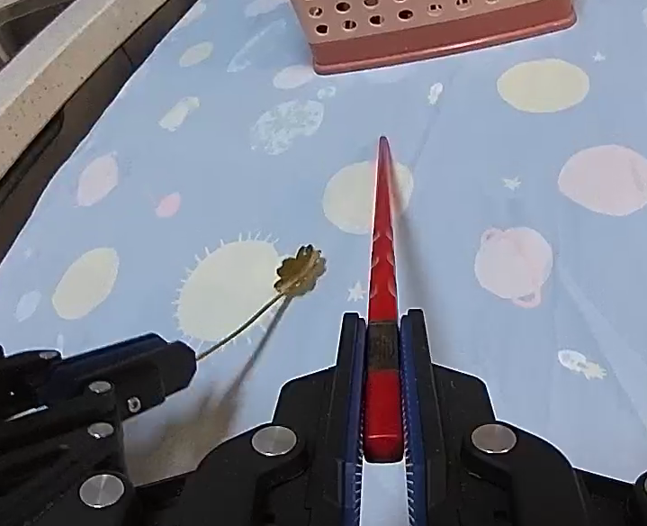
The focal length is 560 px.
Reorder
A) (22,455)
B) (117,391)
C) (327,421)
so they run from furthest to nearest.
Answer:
(117,391), (22,455), (327,421)

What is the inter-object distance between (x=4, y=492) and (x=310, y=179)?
236 millimetres

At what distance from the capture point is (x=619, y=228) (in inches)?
8.66

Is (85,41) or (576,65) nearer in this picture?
(576,65)

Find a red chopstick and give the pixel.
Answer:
(382, 235)

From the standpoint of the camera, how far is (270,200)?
1.021ft

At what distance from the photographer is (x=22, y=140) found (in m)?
0.43

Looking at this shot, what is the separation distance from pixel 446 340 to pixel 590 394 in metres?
0.06

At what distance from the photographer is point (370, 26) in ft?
1.09

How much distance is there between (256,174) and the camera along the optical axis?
0.33m

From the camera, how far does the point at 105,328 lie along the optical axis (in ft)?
0.98

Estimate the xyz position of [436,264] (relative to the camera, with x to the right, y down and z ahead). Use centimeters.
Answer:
(5.1, 0.1, 24.7)

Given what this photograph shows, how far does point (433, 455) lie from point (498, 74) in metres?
0.28

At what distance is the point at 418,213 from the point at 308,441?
19.7 cm

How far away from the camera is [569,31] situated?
0.31 meters

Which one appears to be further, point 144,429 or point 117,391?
point 144,429

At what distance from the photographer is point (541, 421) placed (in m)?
0.19

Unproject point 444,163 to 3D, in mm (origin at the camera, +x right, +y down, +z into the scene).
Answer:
(62, -51, 280)
